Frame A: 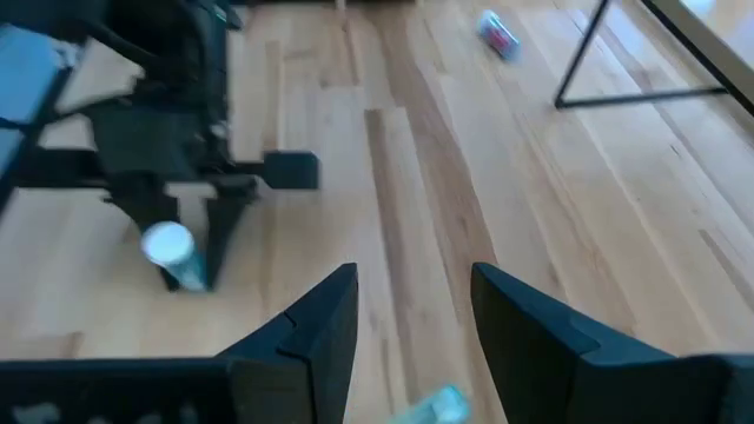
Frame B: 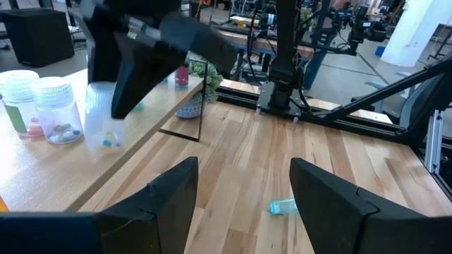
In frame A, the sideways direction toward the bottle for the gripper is right.
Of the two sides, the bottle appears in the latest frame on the left.
